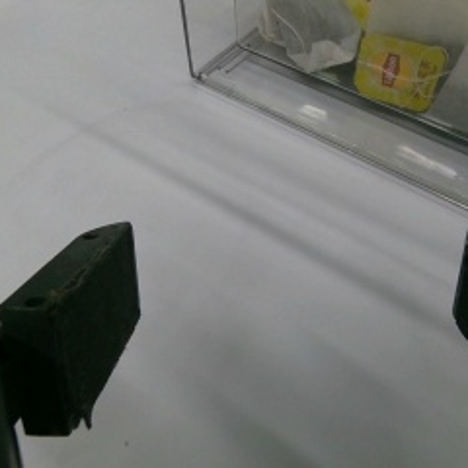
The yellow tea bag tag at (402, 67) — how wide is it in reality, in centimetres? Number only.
3.2
